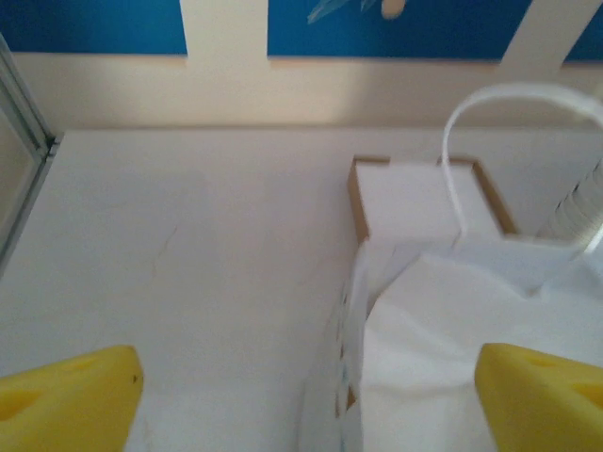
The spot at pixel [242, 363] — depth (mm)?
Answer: 416 millimetres
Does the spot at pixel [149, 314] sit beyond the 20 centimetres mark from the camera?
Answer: yes
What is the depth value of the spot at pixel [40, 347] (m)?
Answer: 0.406 metres
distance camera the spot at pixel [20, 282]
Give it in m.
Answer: 0.451 metres
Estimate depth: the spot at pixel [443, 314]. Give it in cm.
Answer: 25.2 centimetres
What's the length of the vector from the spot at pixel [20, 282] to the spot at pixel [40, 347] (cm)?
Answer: 9.8 centimetres
